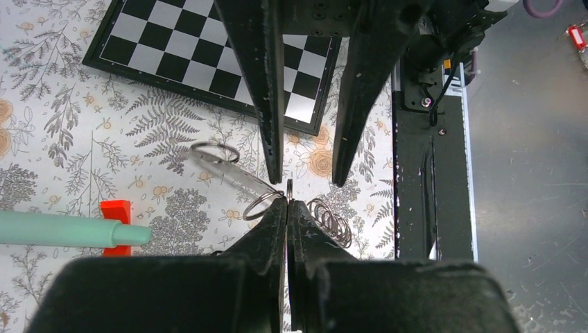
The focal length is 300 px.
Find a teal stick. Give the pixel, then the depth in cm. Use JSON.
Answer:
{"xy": [62, 230], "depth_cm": 32.0}

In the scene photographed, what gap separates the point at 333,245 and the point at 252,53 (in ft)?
0.23

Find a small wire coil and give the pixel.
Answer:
(329, 221)

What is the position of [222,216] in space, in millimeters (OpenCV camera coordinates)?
(-95, 61, 387)

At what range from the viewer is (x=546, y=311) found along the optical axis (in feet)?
1.45

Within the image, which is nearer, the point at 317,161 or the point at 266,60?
the point at 266,60

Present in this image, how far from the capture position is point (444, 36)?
0.38 m

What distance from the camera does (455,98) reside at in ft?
1.60

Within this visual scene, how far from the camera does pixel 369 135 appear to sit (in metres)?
0.45

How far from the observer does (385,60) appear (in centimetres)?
10.6

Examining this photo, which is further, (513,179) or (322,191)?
(513,179)

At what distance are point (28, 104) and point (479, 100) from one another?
661mm

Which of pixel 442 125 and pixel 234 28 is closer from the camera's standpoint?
pixel 234 28

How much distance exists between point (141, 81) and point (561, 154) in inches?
26.67

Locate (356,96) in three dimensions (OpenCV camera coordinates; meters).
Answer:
(0.023, -0.028, 0.114)

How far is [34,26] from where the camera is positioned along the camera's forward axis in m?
0.39

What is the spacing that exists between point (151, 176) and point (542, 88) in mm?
666

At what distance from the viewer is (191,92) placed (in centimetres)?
39.2

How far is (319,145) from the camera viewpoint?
0.43m
